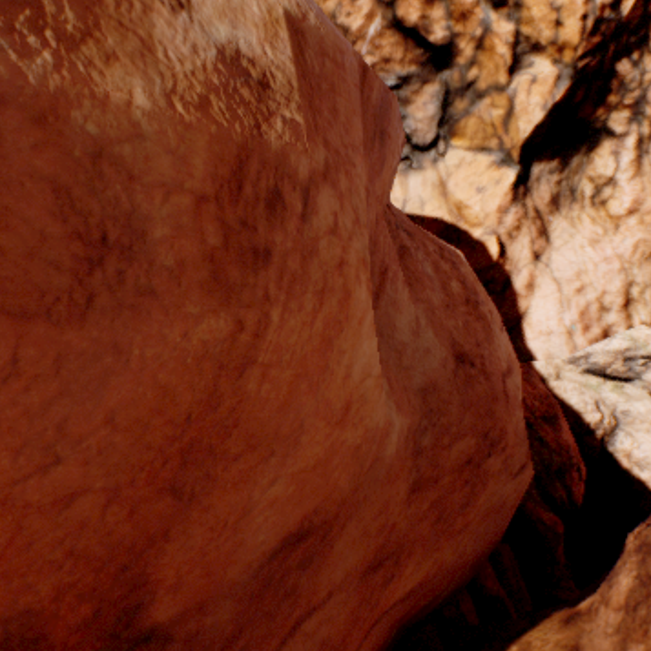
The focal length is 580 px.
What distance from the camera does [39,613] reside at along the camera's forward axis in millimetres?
2349

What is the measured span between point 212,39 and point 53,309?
4.78ft

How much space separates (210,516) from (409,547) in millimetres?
3001

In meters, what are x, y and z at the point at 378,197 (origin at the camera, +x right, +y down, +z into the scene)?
(0.43, -1.05, 4.81)

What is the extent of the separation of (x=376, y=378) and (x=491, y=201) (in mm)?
18427

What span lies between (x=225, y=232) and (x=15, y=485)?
3.88 ft

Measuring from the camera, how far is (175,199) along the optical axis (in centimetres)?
214

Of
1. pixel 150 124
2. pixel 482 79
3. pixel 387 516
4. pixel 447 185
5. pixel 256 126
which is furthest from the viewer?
pixel 447 185

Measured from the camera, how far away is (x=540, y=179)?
21.4 metres

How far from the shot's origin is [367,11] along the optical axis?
20444 mm

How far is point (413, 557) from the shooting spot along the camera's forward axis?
216 inches

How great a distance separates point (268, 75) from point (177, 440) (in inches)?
68.4

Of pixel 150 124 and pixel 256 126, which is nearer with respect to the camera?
pixel 150 124

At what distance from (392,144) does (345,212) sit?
2.00 meters

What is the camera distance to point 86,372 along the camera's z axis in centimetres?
190

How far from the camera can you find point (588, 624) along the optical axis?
239 inches

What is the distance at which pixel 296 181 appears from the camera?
276 centimetres

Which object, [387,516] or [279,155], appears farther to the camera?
[387,516]

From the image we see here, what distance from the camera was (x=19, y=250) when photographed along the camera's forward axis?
1663 mm

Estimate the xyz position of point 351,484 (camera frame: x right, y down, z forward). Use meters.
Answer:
(0.18, 1.11, 4.08)

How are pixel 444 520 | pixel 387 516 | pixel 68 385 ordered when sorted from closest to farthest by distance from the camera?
pixel 68 385
pixel 387 516
pixel 444 520

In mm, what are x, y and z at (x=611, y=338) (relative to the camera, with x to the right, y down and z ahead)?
(9131, 417, 18745)

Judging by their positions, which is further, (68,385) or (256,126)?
(256,126)
